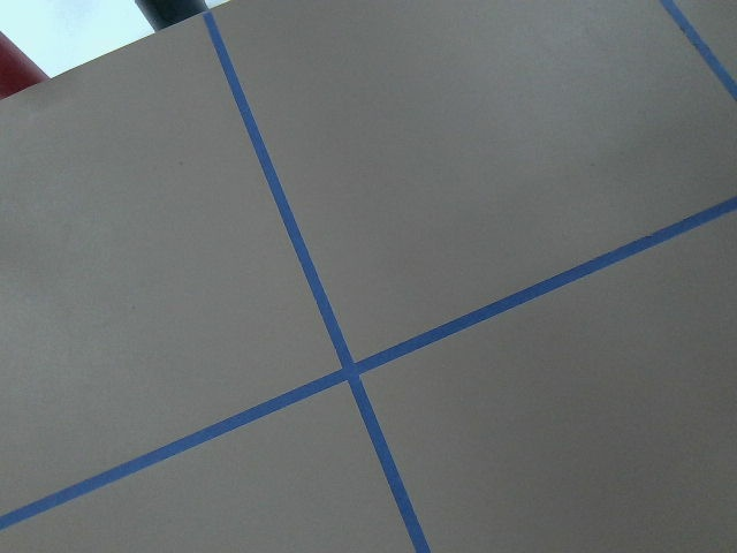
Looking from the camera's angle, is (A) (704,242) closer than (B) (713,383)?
No

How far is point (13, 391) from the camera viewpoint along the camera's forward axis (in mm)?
457

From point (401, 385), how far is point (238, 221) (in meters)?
0.203

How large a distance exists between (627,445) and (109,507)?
0.401m

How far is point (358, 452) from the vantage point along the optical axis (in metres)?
0.414

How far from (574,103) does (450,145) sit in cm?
11.6

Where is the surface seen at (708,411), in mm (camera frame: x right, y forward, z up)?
(252, 396, -98)

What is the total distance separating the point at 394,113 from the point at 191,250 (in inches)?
8.71

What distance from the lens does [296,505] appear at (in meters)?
0.408

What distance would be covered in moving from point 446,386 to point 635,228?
0.665ft

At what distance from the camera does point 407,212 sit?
46.4cm

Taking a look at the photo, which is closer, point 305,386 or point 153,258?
point 305,386

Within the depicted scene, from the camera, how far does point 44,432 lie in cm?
44.5

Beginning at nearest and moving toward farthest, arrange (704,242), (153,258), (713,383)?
(713,383) < (704,242) < (153,258)

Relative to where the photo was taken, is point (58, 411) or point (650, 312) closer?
point (650, 312)

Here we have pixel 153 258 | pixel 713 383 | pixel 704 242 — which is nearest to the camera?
pixel 713 383

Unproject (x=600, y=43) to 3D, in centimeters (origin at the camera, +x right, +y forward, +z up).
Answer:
(21.2, 49.1, 21.7)

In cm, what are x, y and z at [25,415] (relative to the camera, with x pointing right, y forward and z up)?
(-29.0, 45.0, -11.5)

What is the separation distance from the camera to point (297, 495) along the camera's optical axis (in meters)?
0.410

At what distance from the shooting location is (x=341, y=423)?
422 millimetres

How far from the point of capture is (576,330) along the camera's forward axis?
0.422 metres

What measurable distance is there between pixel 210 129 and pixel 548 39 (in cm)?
32.8

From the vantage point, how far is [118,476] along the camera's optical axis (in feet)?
1.405
